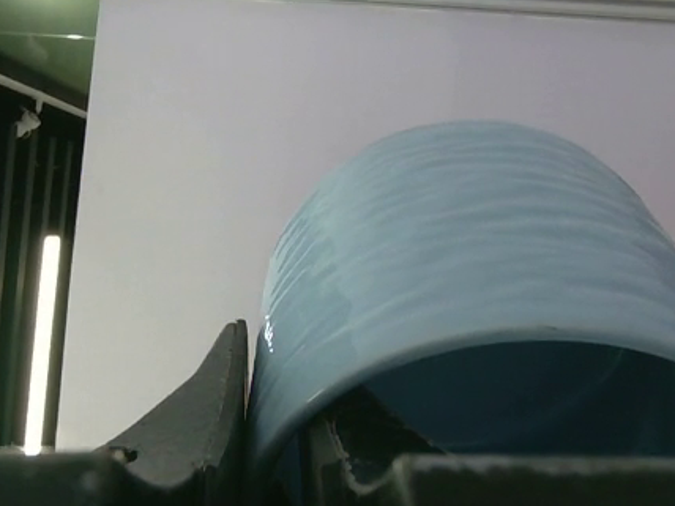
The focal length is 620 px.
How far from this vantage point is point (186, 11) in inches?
35.26

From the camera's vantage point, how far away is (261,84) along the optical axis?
88.9 cm

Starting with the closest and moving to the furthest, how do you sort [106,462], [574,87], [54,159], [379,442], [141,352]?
1. [106,462]
2. [379,442]
3. [574,87]
4. [141,352]
5. [54,159]

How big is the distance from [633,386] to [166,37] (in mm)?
883

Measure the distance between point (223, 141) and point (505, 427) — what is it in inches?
30.70

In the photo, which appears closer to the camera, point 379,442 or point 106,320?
point 379,442

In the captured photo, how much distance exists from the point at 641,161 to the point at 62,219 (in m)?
2.565

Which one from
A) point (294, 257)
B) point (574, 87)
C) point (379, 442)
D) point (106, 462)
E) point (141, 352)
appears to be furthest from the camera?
point (141, 352)

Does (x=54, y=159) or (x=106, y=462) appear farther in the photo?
(x=54, y=159)

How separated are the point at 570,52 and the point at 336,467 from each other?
88.8cm

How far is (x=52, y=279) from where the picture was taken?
2752 mm

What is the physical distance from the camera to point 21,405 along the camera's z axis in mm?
2586

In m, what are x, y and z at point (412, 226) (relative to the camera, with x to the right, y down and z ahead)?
(0.013, -0.005, 0.114)

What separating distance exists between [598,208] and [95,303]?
0.911 meters

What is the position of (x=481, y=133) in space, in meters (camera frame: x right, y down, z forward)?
(0.032, -0.027, 0.143)

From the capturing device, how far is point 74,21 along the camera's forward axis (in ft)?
5.933

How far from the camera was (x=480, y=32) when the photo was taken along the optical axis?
859 mm

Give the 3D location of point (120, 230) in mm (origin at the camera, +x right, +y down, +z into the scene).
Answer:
(-330, -34, 913)

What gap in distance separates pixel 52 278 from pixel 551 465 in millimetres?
3029

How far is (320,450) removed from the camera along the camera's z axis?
3.11 inches

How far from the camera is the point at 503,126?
0.477 ft

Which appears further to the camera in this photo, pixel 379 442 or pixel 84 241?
pixel 84 241

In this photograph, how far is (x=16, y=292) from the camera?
2504 millimetres
